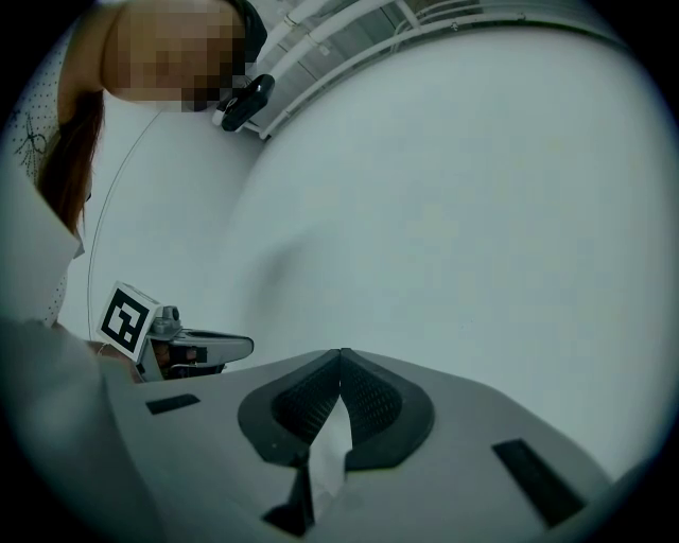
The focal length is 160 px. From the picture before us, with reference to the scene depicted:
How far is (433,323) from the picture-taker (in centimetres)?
13.2

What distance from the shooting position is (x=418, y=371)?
0.221ft

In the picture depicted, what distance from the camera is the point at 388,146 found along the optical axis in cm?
22.7

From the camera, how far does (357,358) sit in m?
0.088

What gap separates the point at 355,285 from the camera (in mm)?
198

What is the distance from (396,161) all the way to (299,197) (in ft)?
0.776

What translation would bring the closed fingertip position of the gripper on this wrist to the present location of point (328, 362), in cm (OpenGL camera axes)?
(0.0, -0.3, 1.7)

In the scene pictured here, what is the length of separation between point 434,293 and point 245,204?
0.904 meters

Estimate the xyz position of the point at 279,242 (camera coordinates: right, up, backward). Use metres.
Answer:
(-0.142, 0.065, -0.356)

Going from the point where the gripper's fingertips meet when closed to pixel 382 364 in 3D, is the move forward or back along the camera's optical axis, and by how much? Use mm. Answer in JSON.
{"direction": "back", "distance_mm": 28}

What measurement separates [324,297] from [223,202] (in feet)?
3.823

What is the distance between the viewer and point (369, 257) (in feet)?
0.644

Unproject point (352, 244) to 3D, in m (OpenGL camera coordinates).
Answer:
(0.017, 0.036, -0.218)

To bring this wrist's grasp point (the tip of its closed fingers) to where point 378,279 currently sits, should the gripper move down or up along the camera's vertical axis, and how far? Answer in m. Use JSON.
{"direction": "up", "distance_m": 0.042}

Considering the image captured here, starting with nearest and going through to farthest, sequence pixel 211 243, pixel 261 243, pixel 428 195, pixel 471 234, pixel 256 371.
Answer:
1. pixel 256 371
2. pixel 471 234
3. pixel 428 195
4. pixel 261 243
5. pixel 211 243

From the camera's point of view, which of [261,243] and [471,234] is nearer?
[471,234]

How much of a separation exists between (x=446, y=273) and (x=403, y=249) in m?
0.052

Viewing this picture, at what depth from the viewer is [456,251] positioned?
0.443 ft

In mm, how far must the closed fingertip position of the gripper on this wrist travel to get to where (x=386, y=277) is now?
101

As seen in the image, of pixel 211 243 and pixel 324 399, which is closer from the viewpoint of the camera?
pixel 324 399

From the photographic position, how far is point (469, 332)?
0.111 metres

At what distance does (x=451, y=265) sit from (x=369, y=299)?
94mm

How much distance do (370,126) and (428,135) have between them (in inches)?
6.13

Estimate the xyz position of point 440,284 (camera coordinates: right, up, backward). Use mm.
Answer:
(95, -14, -138)

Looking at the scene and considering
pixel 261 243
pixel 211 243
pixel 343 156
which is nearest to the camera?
pixel 343 156

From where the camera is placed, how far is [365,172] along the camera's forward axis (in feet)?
0.799

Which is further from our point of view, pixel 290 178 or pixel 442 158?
pixel 290 178
